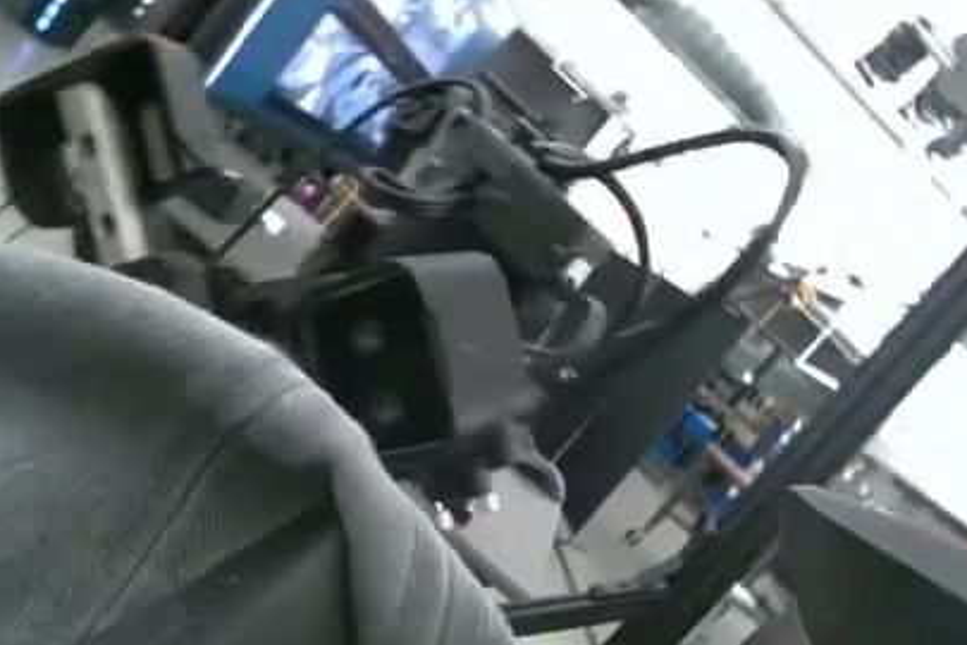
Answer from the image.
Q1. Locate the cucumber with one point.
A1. Not in frame

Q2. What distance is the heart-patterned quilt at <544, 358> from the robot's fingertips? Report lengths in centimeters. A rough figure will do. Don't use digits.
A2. Not in frame

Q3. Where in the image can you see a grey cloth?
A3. <13, 512>

